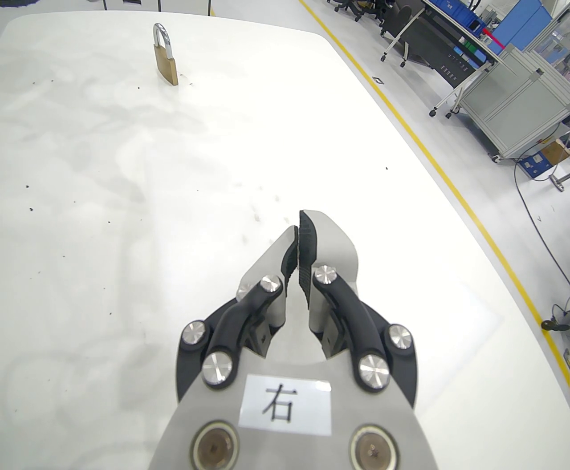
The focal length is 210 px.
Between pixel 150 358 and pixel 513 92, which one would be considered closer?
pixel 150 358

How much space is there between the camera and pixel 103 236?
7.05 inches

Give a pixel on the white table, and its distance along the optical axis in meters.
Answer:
[132,177], 0.211 meters

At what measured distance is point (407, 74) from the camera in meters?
2.676

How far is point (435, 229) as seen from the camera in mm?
297

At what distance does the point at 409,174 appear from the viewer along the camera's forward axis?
339 millimetres

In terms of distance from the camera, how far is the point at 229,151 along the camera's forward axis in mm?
259

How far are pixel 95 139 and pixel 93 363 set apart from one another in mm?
221

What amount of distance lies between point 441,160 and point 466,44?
136.2 centimetres

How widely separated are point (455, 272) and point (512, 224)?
7.689 ft

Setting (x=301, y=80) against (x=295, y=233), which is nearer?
(x=295, y=233)

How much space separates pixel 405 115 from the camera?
81.94 inches

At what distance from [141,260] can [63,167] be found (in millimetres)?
135

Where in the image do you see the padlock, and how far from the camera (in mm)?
(163, 55), 262 mm

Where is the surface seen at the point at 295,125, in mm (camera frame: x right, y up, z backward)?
(13, 145, -315)

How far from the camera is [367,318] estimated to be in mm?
70

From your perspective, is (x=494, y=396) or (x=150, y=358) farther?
(x=494, y=396)

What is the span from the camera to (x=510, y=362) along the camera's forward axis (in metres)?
0.230

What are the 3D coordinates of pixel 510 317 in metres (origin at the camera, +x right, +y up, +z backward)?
(0.303, -0.128, -0.263)
